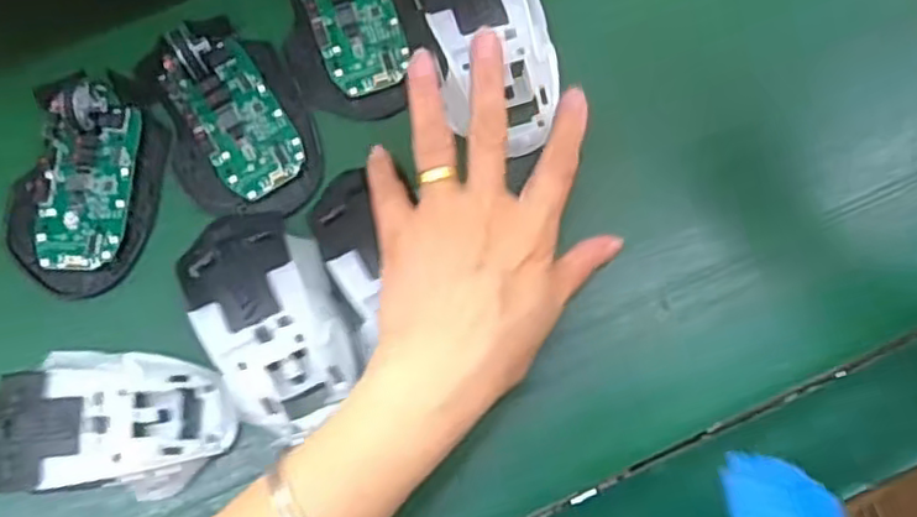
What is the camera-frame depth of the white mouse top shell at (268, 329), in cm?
37.6
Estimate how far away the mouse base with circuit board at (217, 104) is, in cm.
40.7
